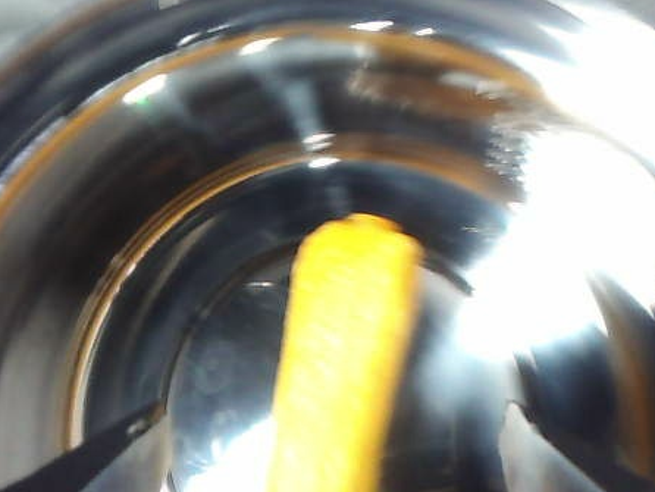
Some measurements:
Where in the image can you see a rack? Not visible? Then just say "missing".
missing
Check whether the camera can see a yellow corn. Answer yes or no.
Yes.
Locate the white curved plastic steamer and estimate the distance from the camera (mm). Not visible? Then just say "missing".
missing
